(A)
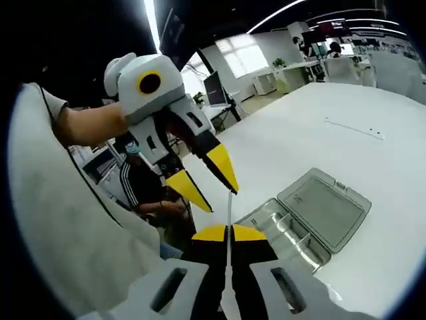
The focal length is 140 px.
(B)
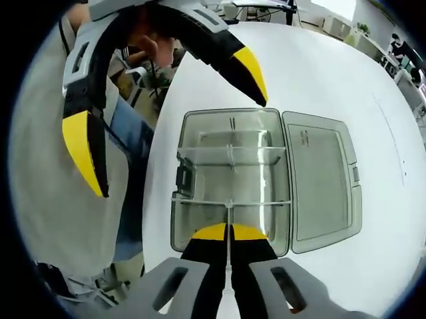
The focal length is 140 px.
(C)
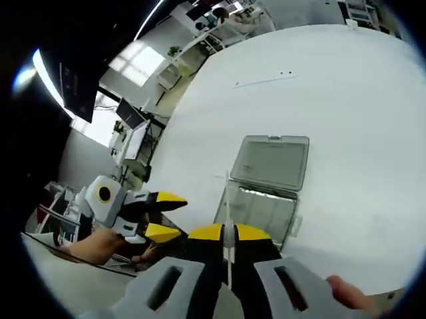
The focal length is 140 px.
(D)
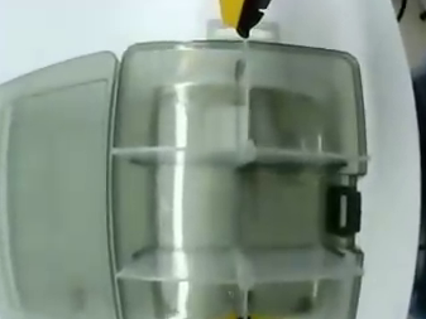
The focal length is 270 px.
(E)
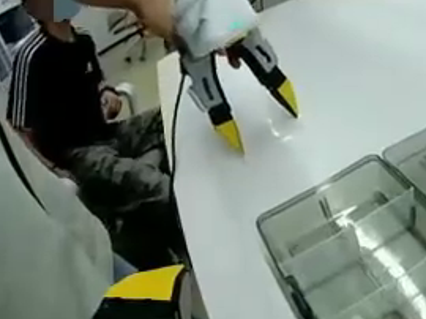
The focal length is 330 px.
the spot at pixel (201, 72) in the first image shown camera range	364 cm
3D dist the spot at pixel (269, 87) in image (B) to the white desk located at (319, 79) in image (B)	14 cm
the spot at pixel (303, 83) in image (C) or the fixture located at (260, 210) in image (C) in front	the fixture located at (260, 210) in image (C)
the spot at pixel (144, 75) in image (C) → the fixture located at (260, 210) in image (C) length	509 cm
